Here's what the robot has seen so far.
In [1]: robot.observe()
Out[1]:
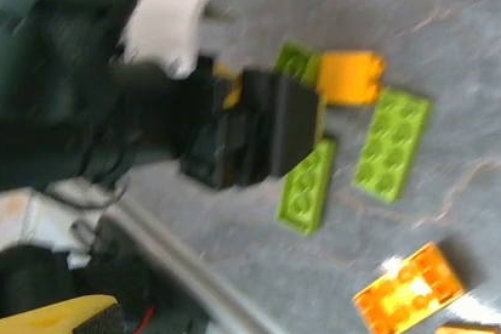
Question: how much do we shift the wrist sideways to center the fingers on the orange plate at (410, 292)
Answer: Around 0.055 metres to the right.

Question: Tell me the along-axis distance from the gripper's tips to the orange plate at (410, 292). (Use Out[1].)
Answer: Around 0.133 metres to go.

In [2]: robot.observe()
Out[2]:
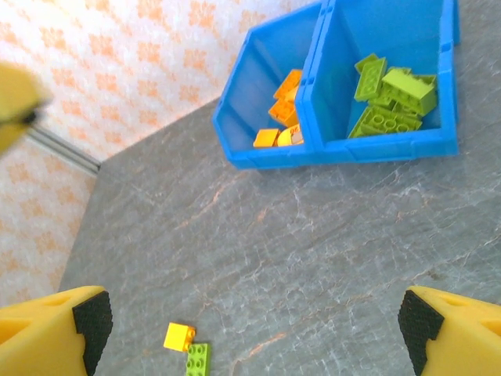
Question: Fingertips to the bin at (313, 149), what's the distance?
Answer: About 0.318 metres.

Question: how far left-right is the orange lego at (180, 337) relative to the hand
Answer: That's 0.101 metres to the left.

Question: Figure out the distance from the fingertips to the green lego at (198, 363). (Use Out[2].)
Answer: Looks like 0.359 metres.

